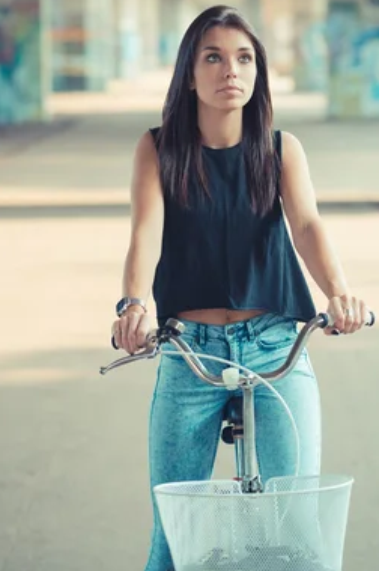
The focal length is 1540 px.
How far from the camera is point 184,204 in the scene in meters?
3.60

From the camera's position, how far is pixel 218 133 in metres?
3.68

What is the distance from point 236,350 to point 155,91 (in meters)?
55.2

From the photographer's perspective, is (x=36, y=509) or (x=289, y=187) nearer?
(x=289, y=187)

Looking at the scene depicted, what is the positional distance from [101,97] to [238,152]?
4908 centimetres

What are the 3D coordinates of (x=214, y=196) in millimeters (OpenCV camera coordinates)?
(58, -208, 3617)

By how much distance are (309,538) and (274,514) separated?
0.31ft

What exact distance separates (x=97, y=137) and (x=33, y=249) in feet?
52.4

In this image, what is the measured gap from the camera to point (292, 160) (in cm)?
368

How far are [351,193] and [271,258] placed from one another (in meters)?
14.5

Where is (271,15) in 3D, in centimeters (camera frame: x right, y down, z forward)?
(395, -1299, 7416)

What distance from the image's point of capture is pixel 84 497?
236 inches

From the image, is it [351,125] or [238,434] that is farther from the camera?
[351,125]

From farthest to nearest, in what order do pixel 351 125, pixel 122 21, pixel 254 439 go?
pixel 122 21 → pixel 351 125 → pixel 254 439

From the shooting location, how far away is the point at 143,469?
6388mm

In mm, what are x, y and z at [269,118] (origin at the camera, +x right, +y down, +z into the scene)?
(192, -399, 3682)

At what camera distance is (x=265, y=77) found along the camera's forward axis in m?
3.70

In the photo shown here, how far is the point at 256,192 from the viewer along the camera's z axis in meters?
3.61

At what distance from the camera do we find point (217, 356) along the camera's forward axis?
3627 millimetres

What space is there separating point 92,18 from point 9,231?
130 ft

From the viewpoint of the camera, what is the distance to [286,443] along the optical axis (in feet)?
11.7

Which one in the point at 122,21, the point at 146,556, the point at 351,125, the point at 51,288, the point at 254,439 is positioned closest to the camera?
the point at 254,439

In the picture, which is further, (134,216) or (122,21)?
(122,21)
